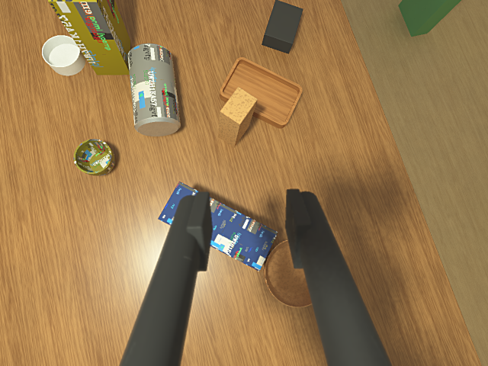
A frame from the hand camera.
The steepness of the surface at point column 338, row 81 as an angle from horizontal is 0°.
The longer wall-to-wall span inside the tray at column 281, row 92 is 11.3 centimeters.
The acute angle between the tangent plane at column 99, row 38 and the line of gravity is 0°.
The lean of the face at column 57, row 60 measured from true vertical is 90°.
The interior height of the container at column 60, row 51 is 1.9 centimeters.
